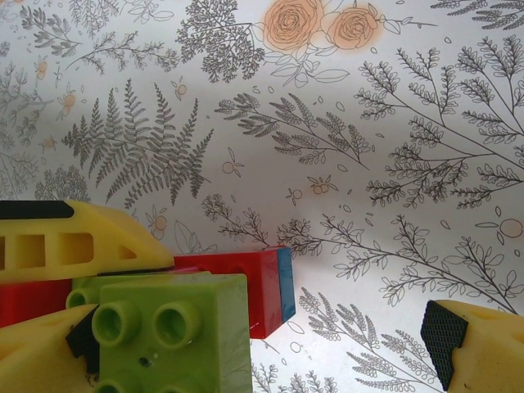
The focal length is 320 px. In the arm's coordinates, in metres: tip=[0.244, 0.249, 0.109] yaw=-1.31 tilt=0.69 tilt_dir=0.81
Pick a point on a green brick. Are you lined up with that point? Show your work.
Green brick: pixel (172, 332)
Where the gripper would land if it went straight down: (268, 318)
Offset right in the picture ≈ -0.013 m
Offset up in the picture ≈ 0.001 m
Picture right, in the arm's axes = (cos(yaw), sin(yaw)) = (cos(-1.31), sin(-1.31)) = (0.258, -0.966)
Picture up, in the arm's axes = (-sin(yaw), cos(yaw)) = (0.966, 0.258)
Move = offset right × picture right + offset up × picture up = -0.013 × (0.258, -0.966) + 0.001 × (0.966, 0.258) = (-0.002, 0.013) m
Goal = tip + move = (0.244, 0.249) + (-0.002, 0.013) = (0.242, 0.262) m
Distance to move = √((-0.002)² + 0.013²) = 0.013 m
Lined up (within 0.02 m)? 0.013 < 0.02, so yes
